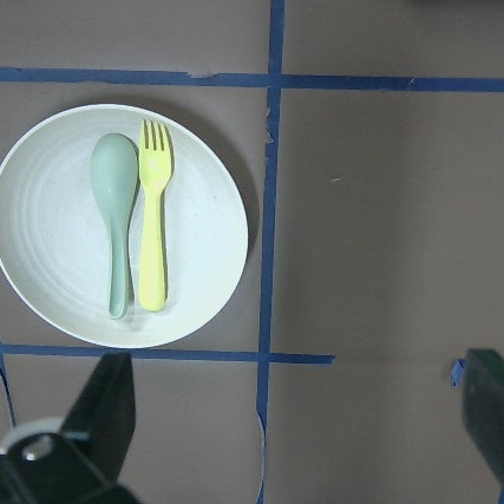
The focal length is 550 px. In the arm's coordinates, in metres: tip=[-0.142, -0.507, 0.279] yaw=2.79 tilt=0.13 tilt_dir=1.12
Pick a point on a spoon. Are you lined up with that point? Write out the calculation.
Spoon: at (112, 159)
Spot straight below the gripper: (284, 160)
Error right in the image ≈ -0.126 m
Error up in the image ≈ 0.007 m
Image right, in the arm's axes = (cos(yaw), sin(yaw)) = (cos(2.79), sin(2.79)) = (-0.939, 0.344)
Image up, in the arm's axes = (-sin(yaw), cos(yaw)) = (-0.344, -0.939)
Move = error right × image right + error up × image up = -0.126 × (-0.939, 0.344) + 0.007 × (-0.344, -0.939) = (0.116, -0.050) m
Goal = tip + move = (-0.142, -0.507) + (0.116, -0.050) = (-0.026, -0.557) m
Length of the move = √(0.116² + (-0.050)²) = 0.126 m
Lined up (within 0.02 m)? 0.126 ≥ 0.02, so no
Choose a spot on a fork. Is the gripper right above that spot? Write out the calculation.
Fork: at (155, 159)
Spot straight below the gripper: (284, 160)
Error right in the image ≈ -0.096 m
Error up in the image ≈ 0.005 m
Image right, in the arm's axes = (cos(yaw), sin(yaw)) = (cos(2.79), sin(2.79)) = (-0.939, 0.344)
Image up, in the arm's axes = (-sin(yaw), cos(yaw)) = (-0.344, -0.939)
Move = error right × image right + error up × image up = -0.096 × (-0.939, 0.344) + 0.005 × (-0.344, -0.939) = (0.088, -0.038) m
Goal = tip + move = (-0.142, -0.507) + (0.088, -0.038) = (-0.054, -0.545) m
Length of the move = √(0.088² + (-0.038)²) = 0.096 m
Lined up (within 0.02 m)? 0.096 ≥ 0.02, so no
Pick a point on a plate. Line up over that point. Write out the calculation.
Plate: at (50, 240)
Spot straight below the gripper: (284, 160)
Error right in the image ≈ -0.188 m
Error up in the image ≈ -0.060 m
Image right, in the arm's axes = (cos(yaw), sin(yaw)) = (cos(2.79), sin(2.79)) = (-0.939, 0.344)
Image up, in the arm's axes = (-sin(yaw), cos(yaw)) = (-0.344, -0.939)
Move = error right × image right + error up × image up = -0.188 × (-0.939, 0.344) + (-0.060) × (-0.344, -0.939) = (0.197, -0.008) m
Goal = tip + move = (-0.142, -0.507) + (0.197, -0.008) = (0.055, -0.515) m
Length of the move = √(0.197² + (-0.008)²) = 0.197 m
Lined up to begin with (within 0.02 m)? 0.197 ≥ 0.02, so no
